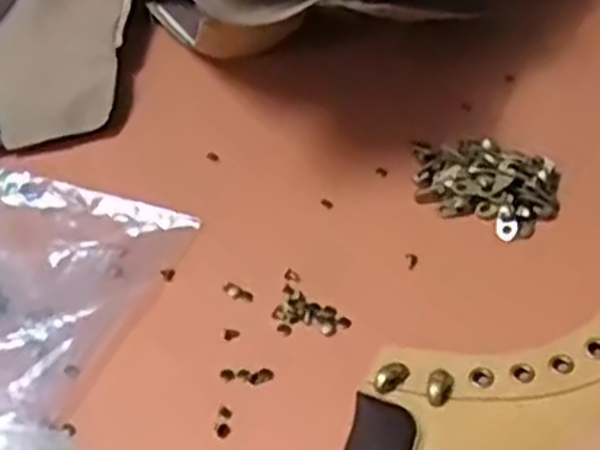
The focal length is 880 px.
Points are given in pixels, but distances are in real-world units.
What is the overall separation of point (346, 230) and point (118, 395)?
12.3 cm

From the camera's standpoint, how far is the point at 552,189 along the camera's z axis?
1.347 ft

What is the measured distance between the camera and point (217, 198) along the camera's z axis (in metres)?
0.44

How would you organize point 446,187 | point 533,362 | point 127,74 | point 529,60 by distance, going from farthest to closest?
point 127,74 → point 529,60 → point 446,187 → point 533,362

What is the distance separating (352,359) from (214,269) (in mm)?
84

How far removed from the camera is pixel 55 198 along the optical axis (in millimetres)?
438

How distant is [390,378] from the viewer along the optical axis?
0.34 m

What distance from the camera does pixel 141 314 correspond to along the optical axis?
0.39m

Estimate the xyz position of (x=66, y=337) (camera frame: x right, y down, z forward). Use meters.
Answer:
(-0.097, 0.047, 0.383)

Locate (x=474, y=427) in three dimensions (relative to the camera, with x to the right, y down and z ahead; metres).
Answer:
(0.065, 0.075, 0.324)

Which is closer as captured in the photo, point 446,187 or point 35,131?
point 446,187

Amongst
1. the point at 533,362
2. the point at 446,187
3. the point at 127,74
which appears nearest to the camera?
the point at 533,362

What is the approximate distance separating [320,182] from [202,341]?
104mm

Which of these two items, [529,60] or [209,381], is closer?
[209,381]

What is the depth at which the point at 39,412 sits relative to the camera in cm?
35.6

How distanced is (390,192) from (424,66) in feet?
0.28

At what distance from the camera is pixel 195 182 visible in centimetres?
45.1

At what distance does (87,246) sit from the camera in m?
0.41

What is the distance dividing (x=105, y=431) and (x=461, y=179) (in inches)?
7.51

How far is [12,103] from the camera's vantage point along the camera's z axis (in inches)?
19.96

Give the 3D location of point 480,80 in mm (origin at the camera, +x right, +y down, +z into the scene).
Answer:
(97, -78, 465)

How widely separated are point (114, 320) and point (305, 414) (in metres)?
0.10

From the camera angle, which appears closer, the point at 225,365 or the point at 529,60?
the point at 225,365
